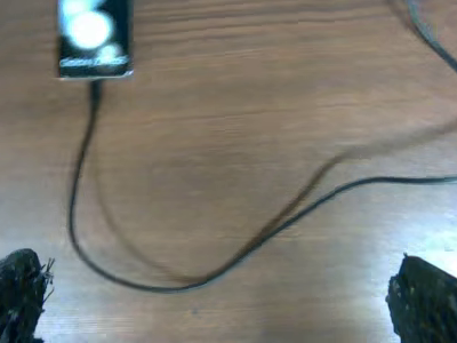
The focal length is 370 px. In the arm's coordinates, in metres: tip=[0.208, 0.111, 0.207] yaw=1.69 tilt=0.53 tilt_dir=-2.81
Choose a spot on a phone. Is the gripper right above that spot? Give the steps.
Phone: at (96, 5)
Going straight down, the gripper lands at: (256, 201)
Gap right in the image ~ -0.145 m
Gap up in the image ~ 0.177 m
Image right, in the arm's axes = (cos(yaw), sin(yaw)) = (cos(1.69), sin(1.69)) = (-0.119, 0.993)
Image up, in the arm's axes = (-sin(yaw), cos(yaw)) = (-0.993, -0.119)
Move = gap right * image right + gap up * image up = -0.145 * (-0.119, 0.993) + 0.177 * (-0.993, -0.119) = (-0.159, -0.165) m
Target = tip + move = (0.208, 0.111) + (-0.159, -0.165) = (0.049, -0.054) m
Distance to move = sqrt((-0.159)**2 + (-0.165)**2) = 0.229 m
Lined up (within 0.02 m)? 0.229 >= 0.02, so no
